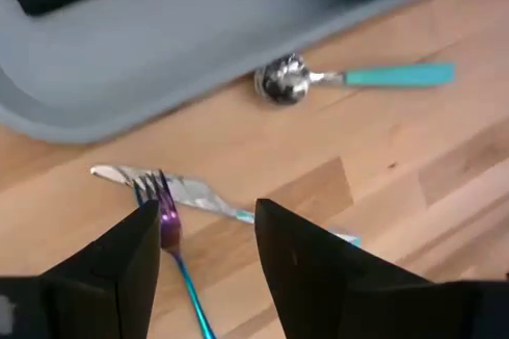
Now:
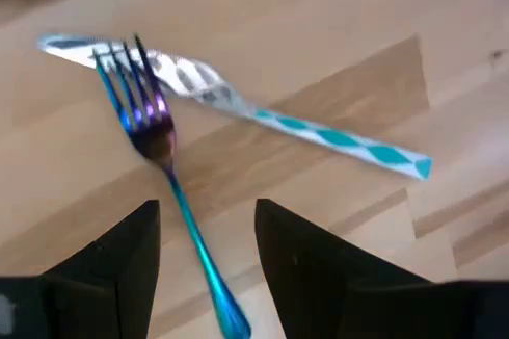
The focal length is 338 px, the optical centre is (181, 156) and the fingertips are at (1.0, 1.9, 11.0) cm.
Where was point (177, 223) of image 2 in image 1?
[181, 294]
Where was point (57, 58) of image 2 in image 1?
[102, 179]
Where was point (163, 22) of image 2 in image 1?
[174, 157]
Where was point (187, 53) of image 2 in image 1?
[190, 176]
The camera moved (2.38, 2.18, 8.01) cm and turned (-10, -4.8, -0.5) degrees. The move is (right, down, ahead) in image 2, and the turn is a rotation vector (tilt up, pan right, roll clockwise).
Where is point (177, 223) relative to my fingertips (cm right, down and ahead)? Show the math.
Same point in image 1: (181, 294)
Lens distortion: small
With the camera's turn undone = (181, 294) rotated by (10, 4.8, 0.5) degrees = (208, 230)
Disparity in x = 208 - 177 = 31 px
Pixels from centre = 208 - 181 = 27 px
Depth = (focal length · move right - pixels from centre · move ahead) / disparity = (338 · 2.38 - 27 · 8.01) / 31 = (804.44 - 216.27) / 31 = 588.17 / 31 = 19.0 cm
Right of the camera = (x - centre x) · depth / focal length = (177 - 181) · 19.0 / 338 = -0.2 cm
Down from the camera = (y - centre y) · depth / focal length = (223 - 156) · 19.0 / 338 = 3.8 cm
Offset = (right, down, depth) - fingertips = (-0.2, 3.8, 19.0) - (1.0, 1.9, 11.0) = (-1.2, 1.9, 8.0) cm
Between the fingers? no
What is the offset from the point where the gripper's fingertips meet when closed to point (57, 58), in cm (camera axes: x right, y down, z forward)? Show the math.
Same point in image 1: (102, 179)
Lens distortion: small
With the camera's turn undone = (102, 179) rotated by (10, 4.8, 0.5) degrees = (131, 119)
Disparity in x = 131 - 57 = 74 px
Pixels from centre = 131 - 181 = -50 px
Depth = (focal length · move right - pixels from centre · move ahead) / disparity = (338 · 2.38 - (-50) · 8.01) / 74 = (804.44 - (-400.5)) / 74 = 1204.94 / 74 = 16.3 cm
Right of the camera = (x - centre x) · depth / focal length = (57 - 181) · 16.3 / 338 = -6.0 cm
Down from the camera = (y - centre y) · depth / focal length = (58 - 156) · 16.3 / 338 = -4.7 cm
Offset = (right, down, depth) - fingertips = (-6.0, -4.7, 16.3) - (1.0, 1.9, 11.0) = (-7.0, -6.6, 5.3) cm
Between the fingers? no
